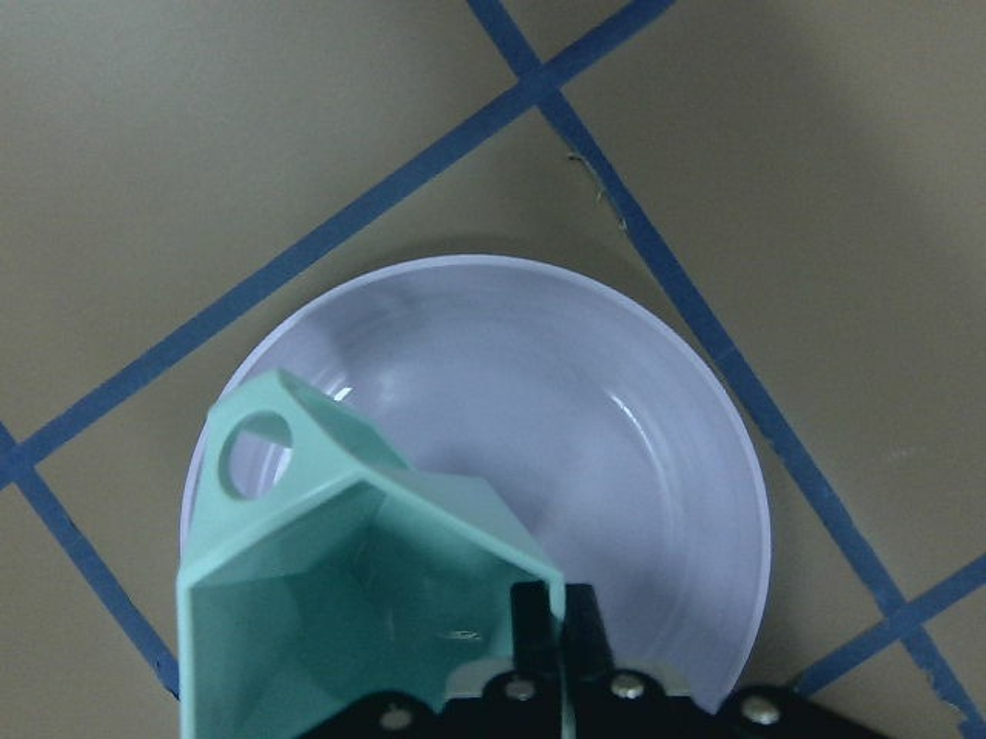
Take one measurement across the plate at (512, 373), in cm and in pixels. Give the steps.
Real size ≈ 17.3 cm
Edges: (340, 286), (768, 577)
Size in pixels = √((768 - 340)² + (577 - 286)²) = 518 px
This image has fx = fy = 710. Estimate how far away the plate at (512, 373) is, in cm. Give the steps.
Depth = focal length · real size / size in pixels = 710 · 17.3 / 518 = 23.7 cm
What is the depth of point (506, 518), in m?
0.197
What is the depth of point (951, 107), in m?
0.251
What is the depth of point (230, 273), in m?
0.262
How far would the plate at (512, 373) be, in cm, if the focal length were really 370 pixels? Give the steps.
Depth = focal length · real size / size in pixels = 370 · 17.3 / 518 = 12.4 cm
